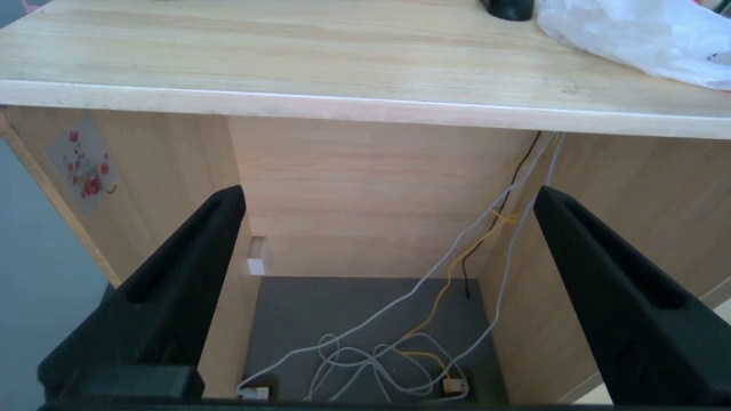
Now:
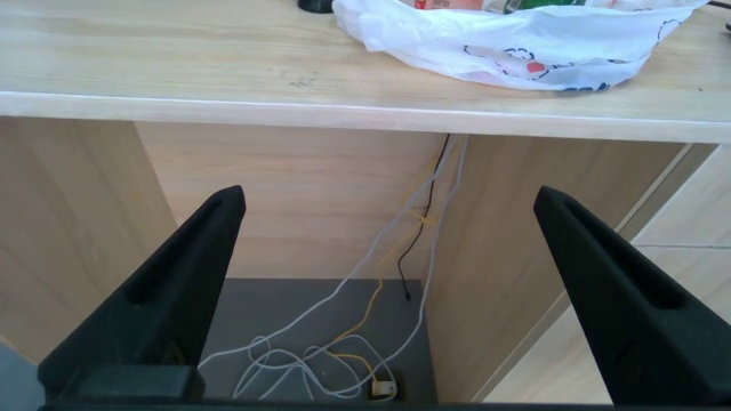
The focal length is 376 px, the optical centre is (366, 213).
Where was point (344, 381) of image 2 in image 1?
[415, 379]
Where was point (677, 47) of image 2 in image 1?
out of view
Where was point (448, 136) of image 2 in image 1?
[538, 134]
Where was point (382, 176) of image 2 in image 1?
[462, 176]
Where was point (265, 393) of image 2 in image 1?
[341, 389]
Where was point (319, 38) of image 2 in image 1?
[539, 45]
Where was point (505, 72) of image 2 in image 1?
out of view
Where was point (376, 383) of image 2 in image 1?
[448, 380]
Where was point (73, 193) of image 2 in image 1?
[194, 193]
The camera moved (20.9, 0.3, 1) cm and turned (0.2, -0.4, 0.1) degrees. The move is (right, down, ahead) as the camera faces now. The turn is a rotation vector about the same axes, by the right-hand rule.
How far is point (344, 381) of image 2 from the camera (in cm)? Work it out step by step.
Match in image 1: (415, 379)
Lens distortion: small
Corrected for the turn = (415, 379) rotated by (-0.2, 0.4, -0.1) degrees = (418, 381)
Parallax in x = 418 - 344 = 74 px
Pixels from centre = 418 - 366 = 52 px
Depth = (focal length * move right - pixels from centre * move ahead) / parallax = (376 * 20.9 - 52 * 1) / 74 = (7858.4 - 52) / 74 = 7806.4 / 74 = 105.5 cm
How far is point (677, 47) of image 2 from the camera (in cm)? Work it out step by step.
Match in image 1: out of view, so can't triangulate
Depth ~ 39.0 cm
